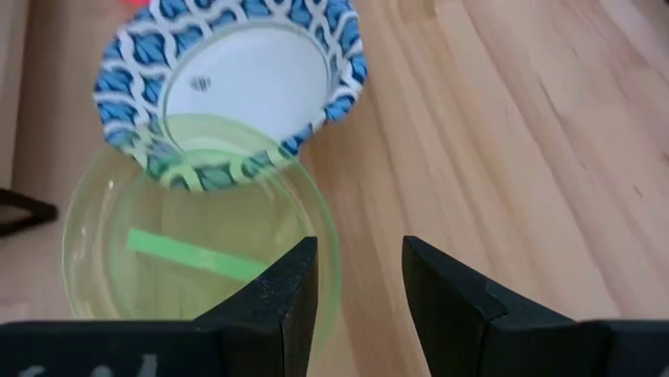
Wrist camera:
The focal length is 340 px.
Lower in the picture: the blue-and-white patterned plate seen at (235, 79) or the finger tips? The finger tips.
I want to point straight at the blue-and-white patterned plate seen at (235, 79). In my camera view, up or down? Up.
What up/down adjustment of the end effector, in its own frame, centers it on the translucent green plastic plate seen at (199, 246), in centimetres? Down: 5.5 cm.
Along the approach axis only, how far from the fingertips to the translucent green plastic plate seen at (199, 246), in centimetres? 9.6 cm.
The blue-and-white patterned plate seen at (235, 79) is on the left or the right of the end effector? Left.
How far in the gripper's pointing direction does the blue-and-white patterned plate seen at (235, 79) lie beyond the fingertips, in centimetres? 18.5 cm.
